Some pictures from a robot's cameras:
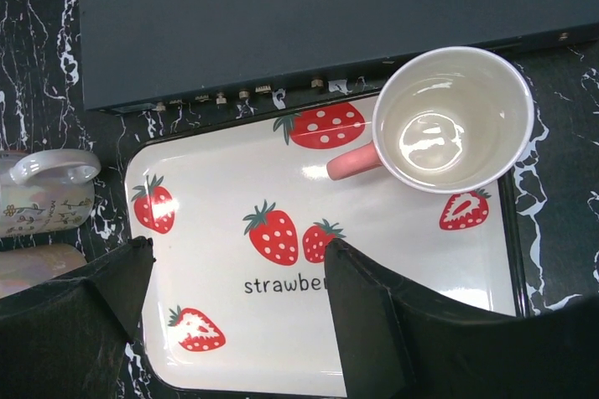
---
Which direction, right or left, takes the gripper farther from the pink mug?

left

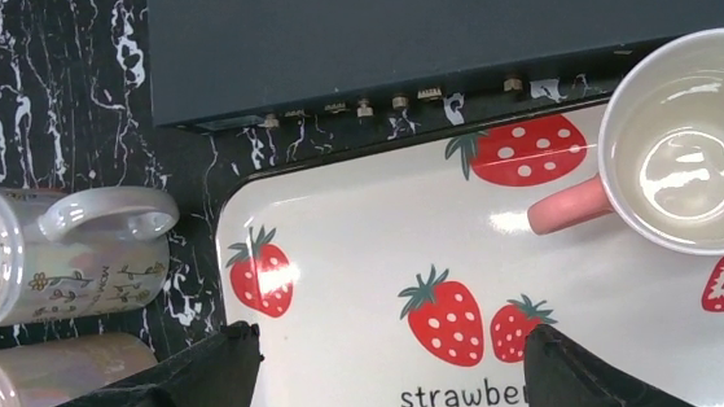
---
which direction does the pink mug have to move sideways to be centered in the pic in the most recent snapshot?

left

